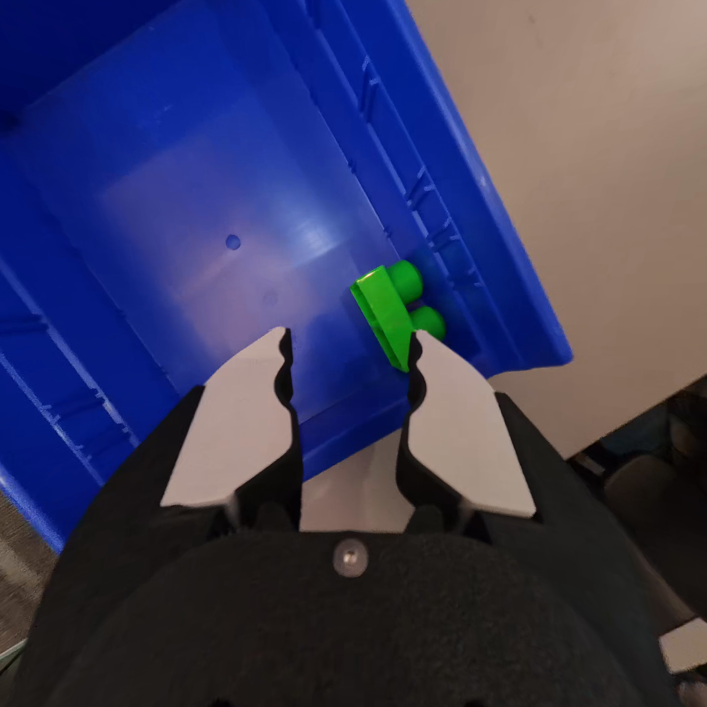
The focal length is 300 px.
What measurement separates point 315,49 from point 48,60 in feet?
0.517

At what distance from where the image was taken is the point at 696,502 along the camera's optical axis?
0.969 ft

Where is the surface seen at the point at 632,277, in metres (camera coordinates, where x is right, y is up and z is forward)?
(0.196, 0.054, 0.208)

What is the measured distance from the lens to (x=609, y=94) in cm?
19.1

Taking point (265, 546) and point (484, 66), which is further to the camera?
point (484, 66)

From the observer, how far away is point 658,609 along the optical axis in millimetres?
351

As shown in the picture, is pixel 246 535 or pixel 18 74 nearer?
pixel 246 535

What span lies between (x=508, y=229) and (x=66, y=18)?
0.254 metres

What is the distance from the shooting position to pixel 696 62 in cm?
18.9

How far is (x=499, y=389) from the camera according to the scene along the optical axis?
0.720ft

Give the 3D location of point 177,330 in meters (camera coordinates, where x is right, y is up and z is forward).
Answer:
(-0.122, 0.016, 0.205)

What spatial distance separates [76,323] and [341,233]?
0.543ft

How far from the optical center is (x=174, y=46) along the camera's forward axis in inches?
7.07

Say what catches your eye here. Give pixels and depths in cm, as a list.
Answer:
- green two-stud block (386, 310): 17.2 cm
- blue bin (191, 183): 19.1 cm

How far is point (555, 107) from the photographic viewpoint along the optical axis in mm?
192

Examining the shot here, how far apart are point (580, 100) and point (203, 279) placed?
0.272 meters

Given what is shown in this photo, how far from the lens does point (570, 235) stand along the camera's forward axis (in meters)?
0.204
